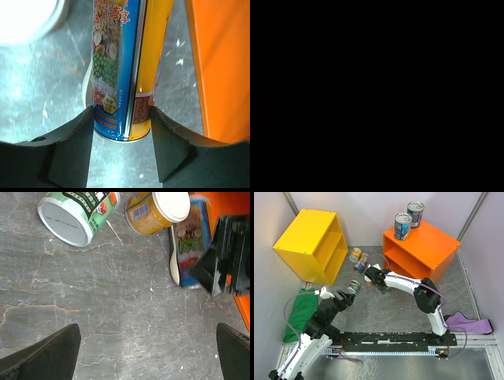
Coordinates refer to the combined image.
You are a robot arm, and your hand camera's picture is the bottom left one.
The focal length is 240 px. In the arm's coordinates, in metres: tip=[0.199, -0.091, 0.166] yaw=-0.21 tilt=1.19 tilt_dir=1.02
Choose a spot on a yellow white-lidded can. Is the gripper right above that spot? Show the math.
Yellow white-lidded can: at (158, 205)
Spot straight below the gripper: (58, 334)
Error right in the picture ≈ 0.093 m
Error up in the picture ≈ 0.163 m
Picture right, in the arm's axes = (cos(yaw), sin(yaw)) = (cos(-0.21), sin(-0.21)) = (0.978, -0.208)
Picture up, in the arm's axes = (-sin(yaw), cos(yaw)) = (0.208, 0.978)
Move = error right × picture right + error up × picture up = 0.093 × (0.978, -0.208) + 0.163 × (0.208, 0.978) = (0.125, 0.140) m
New position = tip + move = (0.199, -0.091) + (0.125, 0.140) = (0.324, 0.049) m
Distance to move = √(0.125² + 0.140²) = 0.188 m
Lined up (within 0.02 m)? 0.188 ≥ 0.02, so no
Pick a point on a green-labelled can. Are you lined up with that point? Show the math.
Green-labelled can: at (78, 204)
Spot straight below the gripper: (58, 334)
Error right in the picture ≈ -0.011 m (as if seen from straight overhead; perspective puts the point's pixel right of the landing spot)
Error up in the picture ≈ 0.127 m
Picture right, in the arm's axes = (cos(yaw), sin(yaw)) = (cos(-0.21), sin(-0.21)) = (0.978, -0.208)
Picture up, in the arm's axes = (-sin(yaw), cos(yaw)) = (0.208, 0.978)
Move = error right × picture right + error up × picture up = -0.011 × (0.978, -0.208) + 0.127 × (0.208, 0.978) = (0.016, 0.126) m
New position = tip + move = (0.199, -0.091) + (0.016, 0.126) = (0.215, 0.035) m
Distance to move = √(0.016² + 0.126²) = 0.127 m
Lined up (within 0.02 m)? 0.127 ≥ 0.02, so no
